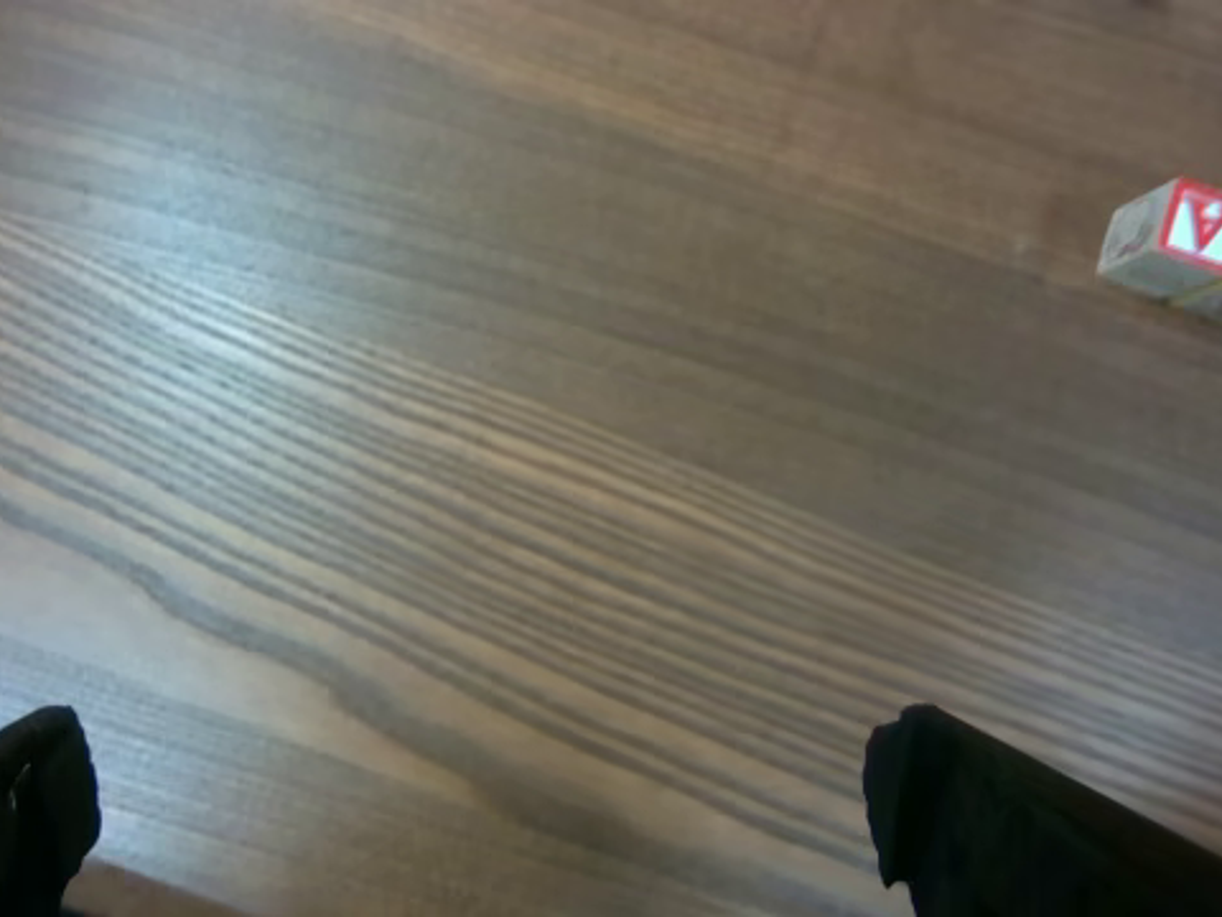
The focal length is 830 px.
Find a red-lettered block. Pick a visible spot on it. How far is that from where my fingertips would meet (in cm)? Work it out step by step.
Where the fingertips would meet: at (486, 753), depth ~ 9.5 cm
Red-lettered block: at (1172, 245), depth ~ 29.7 cm
Ahead = object depth - fingertip depth = 29.7 - 9.5 = 20.2 cm
Right of the fingertips ~ 24.7 cm
Down from the fingertips ~ -11.2 cm
Total distance = sqrt(ahead**2 + right**2 + down**2) = sqrt(20.2**2 + 24.7**2 + (-11.2)**2) = 33.8 cm
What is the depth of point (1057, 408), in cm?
32.5
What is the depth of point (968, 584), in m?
0.318
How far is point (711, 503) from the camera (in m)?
0.321
